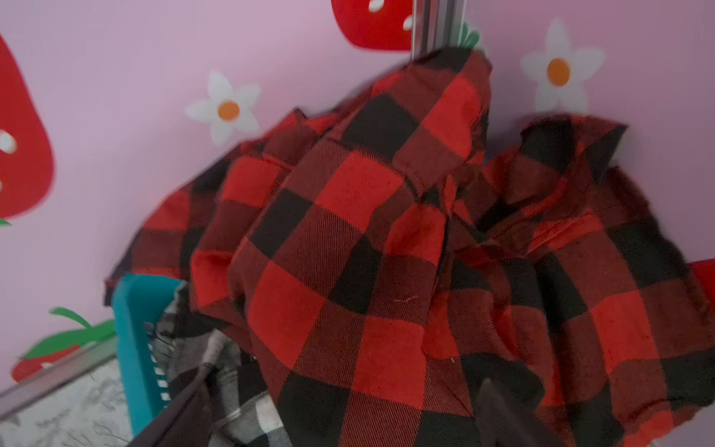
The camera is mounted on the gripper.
Q: Of the point at (57, 223) and the point at (341, 191), which one is farther from the camera?
A: point at (57, 223)
Q: what is distance of the point at (179, 321) to the camera
Measure in centimetres. Leave out the unit.
A: 28.3
Q: Depth reading at the point at (376, 283)? Measure in centimetres. Leave out the unit.
A: 19.8
Q: Estimate the camera's range to the point at (69, 214). Measure in centimetres. Leave out the unit.
A: 27.6
Q: Between the point at (341, 191) and the point at (376, 283), how far is it? Measure in centimetres. Leave out the unit.
A: 5.6
